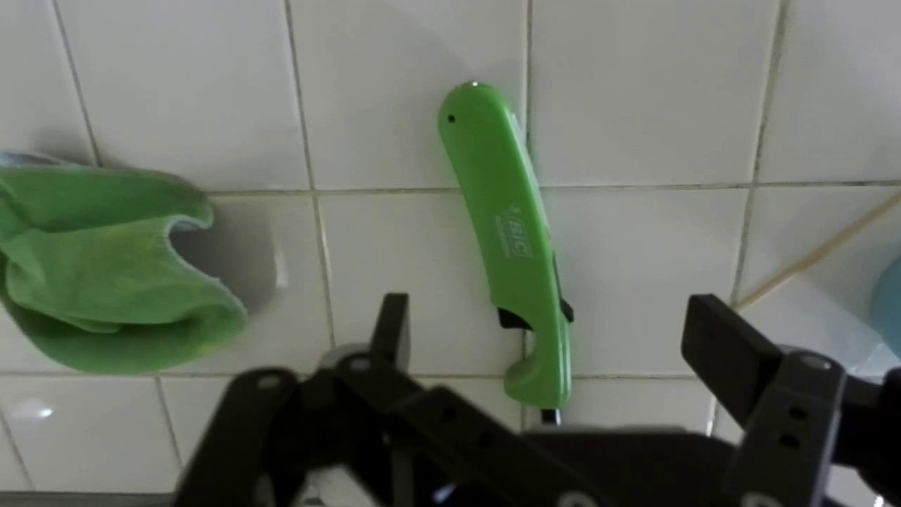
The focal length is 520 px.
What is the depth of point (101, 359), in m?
0.28
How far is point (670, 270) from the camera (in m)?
0.28
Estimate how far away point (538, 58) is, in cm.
24.3
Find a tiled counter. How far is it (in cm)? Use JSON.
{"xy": [409, 268], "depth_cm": 28.5}
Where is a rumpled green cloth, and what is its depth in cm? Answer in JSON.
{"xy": [120, 268], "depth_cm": 23.7}
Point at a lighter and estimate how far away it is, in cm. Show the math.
Position in the image: (518, 254)
Edges: (482, 261), (550, 243)
Apparent size = sqrt((550 - 482)^2 + (261 - 243)^2) = 70 px
Real size ≈ 3.5 cm
Depth = focal length * real size / apparent size = 520 * 3.5 / 70 = 26.0 cm
